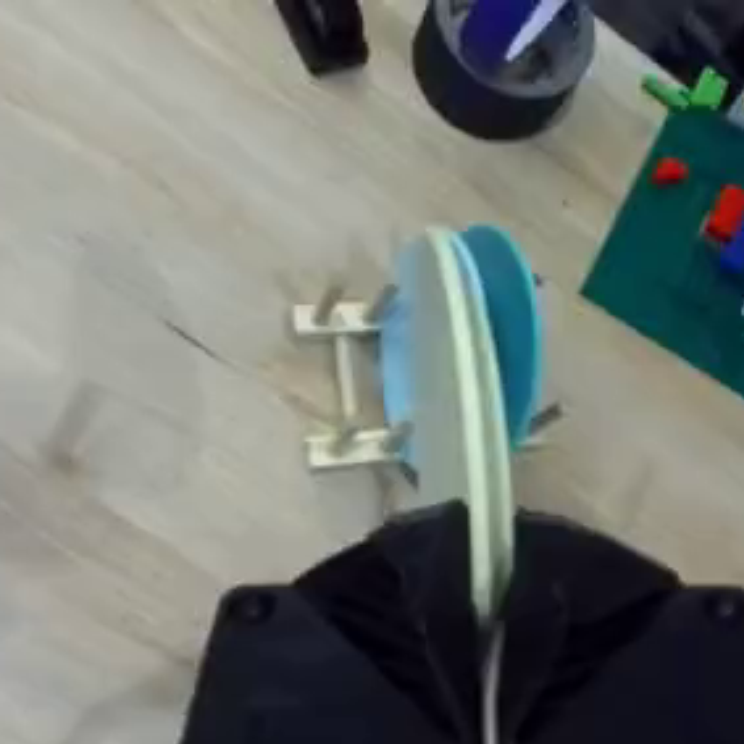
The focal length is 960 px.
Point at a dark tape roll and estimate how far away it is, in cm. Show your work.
Location: (500, 106)
Edges: (413, 68), (584, 72)
Apparent size = √((584 - 413)² + (72 - 68)²) = 171 px
Physical size ≈ 9.4 cm
Distance from the camera = focal length · physical size / apparent size = 960 · 9.4 / 171 = 52.8 cm
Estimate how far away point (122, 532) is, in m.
0.45
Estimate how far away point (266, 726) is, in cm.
13.1
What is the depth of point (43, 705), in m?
0.43
